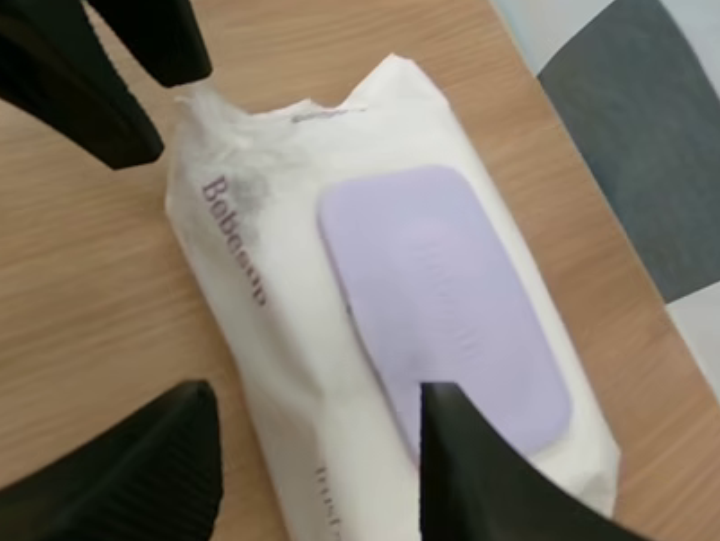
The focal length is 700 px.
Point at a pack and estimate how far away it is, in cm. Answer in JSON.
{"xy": [254, 302], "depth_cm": 24.1}
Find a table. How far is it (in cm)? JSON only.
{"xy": [4, 302], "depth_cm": 25.3}
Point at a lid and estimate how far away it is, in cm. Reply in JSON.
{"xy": [442, 302], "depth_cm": 24.7}
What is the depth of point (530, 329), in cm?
25.9
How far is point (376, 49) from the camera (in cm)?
38.5
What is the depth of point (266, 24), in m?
0.36
